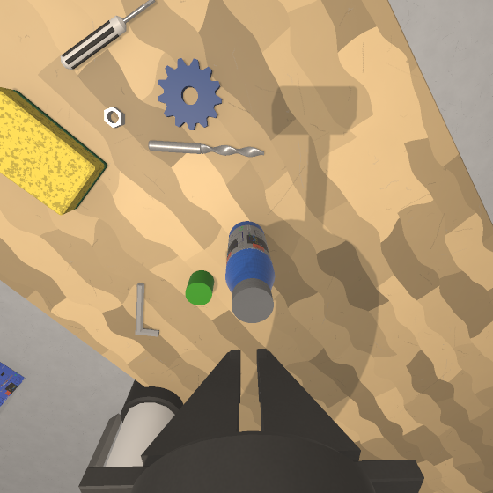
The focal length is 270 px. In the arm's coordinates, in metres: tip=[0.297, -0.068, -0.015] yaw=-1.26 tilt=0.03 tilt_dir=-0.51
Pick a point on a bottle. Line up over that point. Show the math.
Bottle: pixel (249, 273)
Spot straight below the gripper: (246, 306)
Gap right in the image ≈ 0.004 m
Gap up in the image ≈ 0.015 m
Image right, in the arm's axes = (cos(yaw), sin(yaw)) = (cos(-1.26), sin(-1.26)) = (0.306, -0.952)
Image up, in the arm's axes = (-sin(yaw), cos(yaw)) = (0.952, 0.306)
Move = gap right × image right + gap up × image up = 0.004 × (0.306, -0.952) + 0.015 × (0.952, 0.306) = (0.016, 0.001) m
Goal = tip + move = (0.297, -0.068) + (0.016, 0.001) = (0.313, -0.067) m
Distance to move = √(0.016² + 0.001²) = 0.016 m
Already lined up (within 0.02 m)? 0.016 < 0.02, so yes
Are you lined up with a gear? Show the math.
Gear: pixel (178, 87)
Spot straight below the gripper: (246, 306)
Gap right in the image ≈ -0.056 m
Gap up in the image ≈ 0.153 m
Image right, in the arm's axes = (cos(yaw), sin(yaw)) = (cos(-1.26), sin(-1.26)) = (0.306, -0.952)
Image up, in the arm's axes = (-sin(yaw), cos(yaw)) = (0.952, 0.306)
Move = gap right × image right + gap up × image up = -0.056 × (0.306, -0.952) + 0.153 × (0.952, 0.306) = (0.129, 0.100) m
Goal = tip + move = (0.297, -0.068) + (0.129, 0.100) = (0.426, 0.032) m
Distance to move = √(0.129² + 0.100²) = 0.163 m
Lined up (within 0.02 m)? 0.163 ≥ 0.02, so no
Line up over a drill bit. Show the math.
Drill bit: pixel (201, 149)
Spot straight below the gripper: (246, 306)
Gap right in the image ≈ -0.039 m
Gap up in the image ≈ 0.100 m
Image right, in the arm's axes = (cos(yaw), sin(yaw)) = (cos(-1.26), sin(-1.26)) = (0.306, -0.952)
Image up, in the arm's axes = (-sin(yaw), cos(yaw)) = (0.952, 0.306)
Move = gap right × image right + gap up × image up = -0.039 × (0.306, -0.952) + 0.100 × (0.952, 0.306) = (0.083, 0.068) m
Goal = tip + move = (0.297, -0.068) + (0.083, 0.068) = (0.380, 0.000) m
Distance to move = √(0.083² + 0.068²) = 0.107 m
Already lined up (within 0.02 m)? 0.107 ≥ 0.02, so no
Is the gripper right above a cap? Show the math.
Cap: pixel (200, 288)
Spot straight below the gripper: (246, 306)
Gap right in the image ≈ -0.050 m
Gap up in the image ≈ -0.047 m (measured parallel to the ground, though from here the point appears above the landing spot)
Image right, in the arm's axes = (cos(yaw), sin(yaw)) = (cos(-1.26), sin(-1.26)) = (0.306, -0.952)
Image up, in the arm's axes = (-sin(yaw), cos(yaw)) = (0.952, 0.306)
Move = gap right × image right + gap up × image up = -0.050 × (0.306, -0.952) + (-0.047) × (0.952, 0.306) = (-0.060, 0.033) m
Goal = tip + move = (0.297, -0.068) + (-0.060, 0.033) = (0.237, -0.035) m
Distance to move = √((-0.060)² + 0.033²) = 0.068 m
Lined up (within 0.02 m)? 0.068 ≥ 0.02, so no
